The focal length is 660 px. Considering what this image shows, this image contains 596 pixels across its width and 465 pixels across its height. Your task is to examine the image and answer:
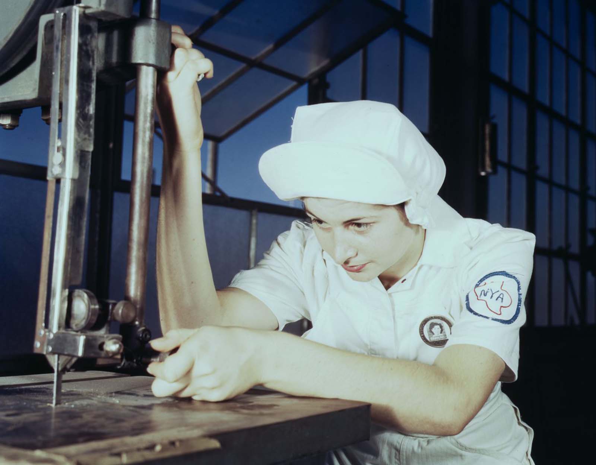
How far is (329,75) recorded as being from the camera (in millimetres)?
3369

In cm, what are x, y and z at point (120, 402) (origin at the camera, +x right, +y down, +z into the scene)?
(-23, 21, 83)

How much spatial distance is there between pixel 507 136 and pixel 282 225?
2.93 meters

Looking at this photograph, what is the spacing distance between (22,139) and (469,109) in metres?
3.24

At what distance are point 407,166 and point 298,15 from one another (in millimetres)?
1993

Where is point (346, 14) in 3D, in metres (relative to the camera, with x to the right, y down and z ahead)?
(0.23, -1.04, 3.13)

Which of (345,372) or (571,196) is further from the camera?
(571,196)

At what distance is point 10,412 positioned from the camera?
0.74 meters

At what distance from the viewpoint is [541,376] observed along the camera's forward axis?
446cm

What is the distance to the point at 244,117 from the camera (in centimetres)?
285

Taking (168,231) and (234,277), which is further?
(234,277)

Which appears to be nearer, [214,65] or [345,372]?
[345,372]

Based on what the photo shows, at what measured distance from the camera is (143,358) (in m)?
0.79

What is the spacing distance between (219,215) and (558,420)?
9.11ft

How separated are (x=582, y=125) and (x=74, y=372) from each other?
651 cm

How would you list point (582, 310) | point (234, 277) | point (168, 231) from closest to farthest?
point (168, 231)
point (234, 277)
point (582, 310)

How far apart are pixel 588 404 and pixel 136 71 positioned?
15.5 ft

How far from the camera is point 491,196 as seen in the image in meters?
5.02

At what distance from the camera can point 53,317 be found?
72 centimetres

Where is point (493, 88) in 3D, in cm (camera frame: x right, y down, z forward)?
(153, -112, 513)

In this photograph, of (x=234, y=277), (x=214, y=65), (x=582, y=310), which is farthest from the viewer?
(x=582, y=310)

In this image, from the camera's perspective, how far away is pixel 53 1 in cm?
84

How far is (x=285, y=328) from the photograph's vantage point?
300 centimetres
